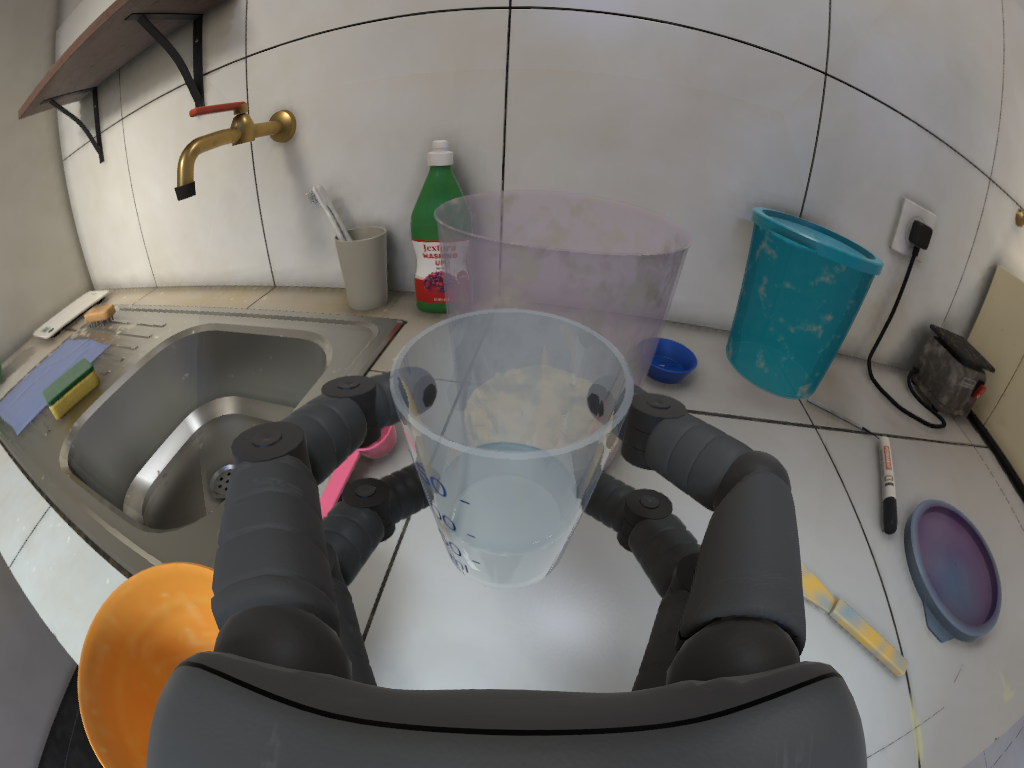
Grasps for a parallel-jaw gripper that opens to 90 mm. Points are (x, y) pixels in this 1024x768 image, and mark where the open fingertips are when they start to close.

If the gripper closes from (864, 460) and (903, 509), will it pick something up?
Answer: Yes

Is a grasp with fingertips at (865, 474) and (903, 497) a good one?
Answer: Yes

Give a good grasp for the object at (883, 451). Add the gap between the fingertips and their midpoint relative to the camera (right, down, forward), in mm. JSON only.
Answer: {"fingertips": [[867, 476], [900, 492]], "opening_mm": 53, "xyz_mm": [396, 107, 286]}

